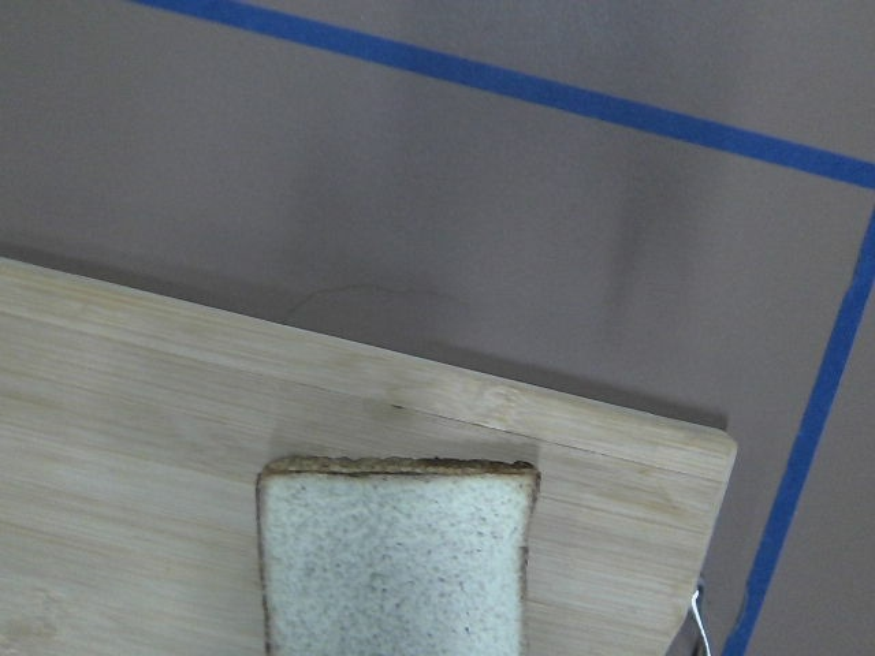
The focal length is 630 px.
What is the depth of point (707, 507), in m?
0.255
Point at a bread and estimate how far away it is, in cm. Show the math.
Location: (393, 556)
Edge pixels: (261, 556), (525, 556)
Size in pixels = 525 - 261 = 264 px
Real size ≈ 10.3 cm
Depth = focal length × real size / size in pixels = 630 × 10.3 / 264 = 24.6 cm
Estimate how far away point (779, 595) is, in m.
0.277
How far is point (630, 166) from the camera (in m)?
0.255
